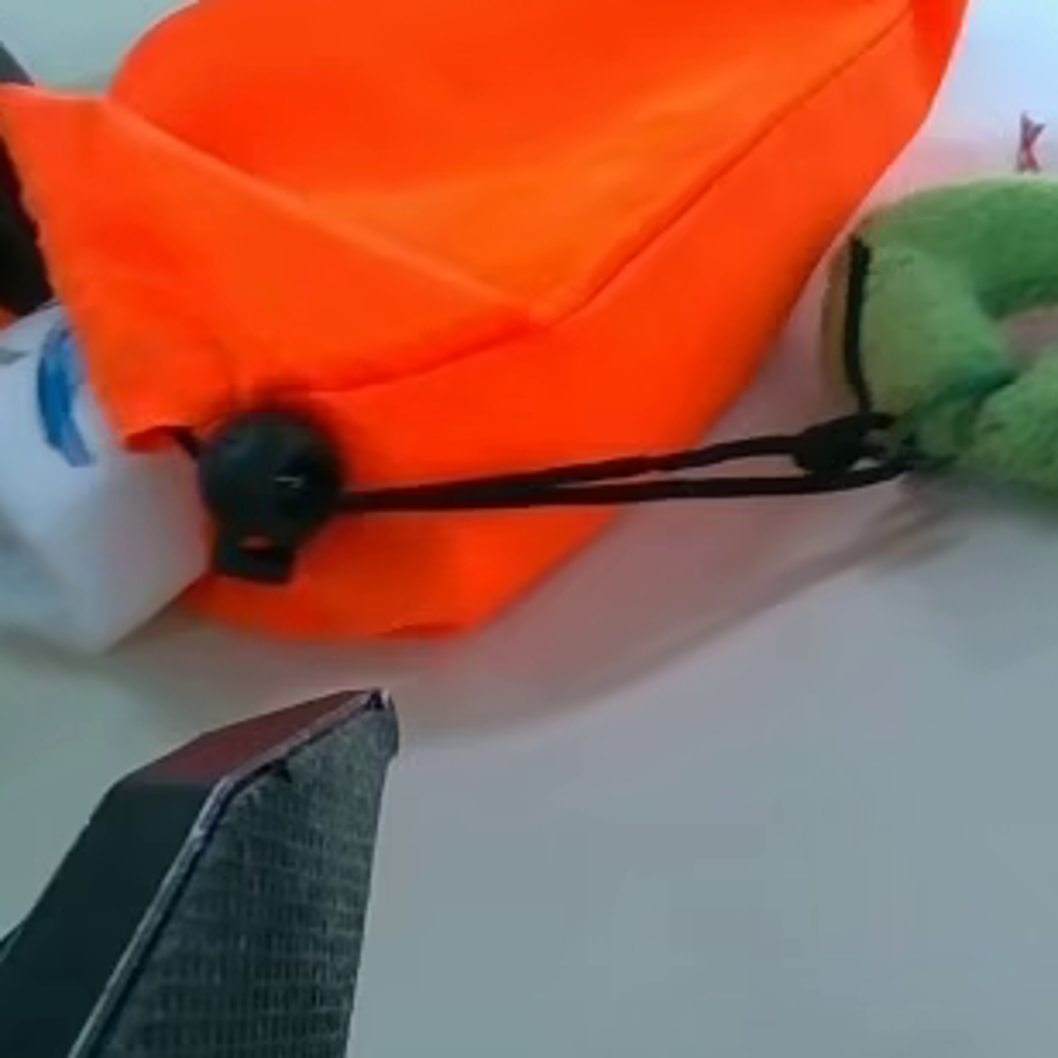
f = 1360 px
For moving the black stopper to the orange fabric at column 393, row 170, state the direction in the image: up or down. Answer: Up
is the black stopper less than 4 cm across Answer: Yes
